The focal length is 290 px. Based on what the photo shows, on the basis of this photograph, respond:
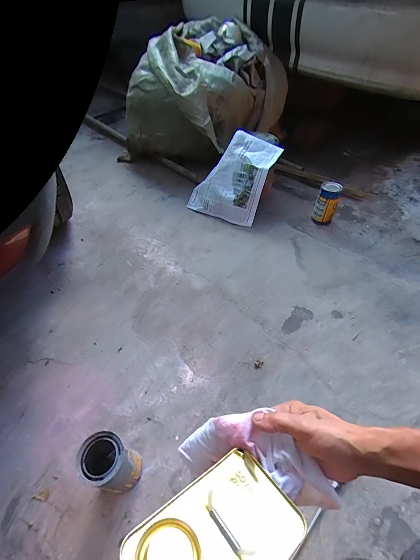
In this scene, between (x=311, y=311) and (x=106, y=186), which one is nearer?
(x=311, y=311)

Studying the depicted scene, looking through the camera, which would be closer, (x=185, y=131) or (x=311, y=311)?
(x=311, y=311)

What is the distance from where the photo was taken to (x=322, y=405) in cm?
60.5

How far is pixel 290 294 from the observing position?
2.638ft

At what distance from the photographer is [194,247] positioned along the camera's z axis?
93.8cm

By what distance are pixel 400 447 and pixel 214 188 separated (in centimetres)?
86.9

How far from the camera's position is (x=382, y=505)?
1.594 feet

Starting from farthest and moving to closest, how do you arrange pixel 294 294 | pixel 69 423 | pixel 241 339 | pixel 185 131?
pixel 185 131, pixel 294 294, pixel 241 339, pixel 69 423

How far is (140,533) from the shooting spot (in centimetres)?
26.5

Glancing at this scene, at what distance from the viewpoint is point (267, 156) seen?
921 mm

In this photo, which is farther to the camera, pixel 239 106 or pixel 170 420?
pixel 239 106

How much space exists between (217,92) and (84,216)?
0.635m

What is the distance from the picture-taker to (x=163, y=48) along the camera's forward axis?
996 millimetres

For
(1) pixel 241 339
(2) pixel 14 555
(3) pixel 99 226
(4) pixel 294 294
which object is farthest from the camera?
(3) pixel 99 226

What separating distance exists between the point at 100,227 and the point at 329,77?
3.285 feet

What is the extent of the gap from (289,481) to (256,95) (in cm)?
113.6

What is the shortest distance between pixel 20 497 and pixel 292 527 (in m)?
0.494

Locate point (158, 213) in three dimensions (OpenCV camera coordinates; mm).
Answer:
(-190, -243, 1048)

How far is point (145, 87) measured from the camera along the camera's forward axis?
105.4cm

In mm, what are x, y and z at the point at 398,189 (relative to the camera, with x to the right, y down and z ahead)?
(765, -366, 1161)

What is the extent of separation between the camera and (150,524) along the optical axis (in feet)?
0.895

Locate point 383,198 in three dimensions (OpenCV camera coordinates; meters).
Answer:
(0.679, -0.320, 1.120)

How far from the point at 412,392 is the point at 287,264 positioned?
0.436 metres
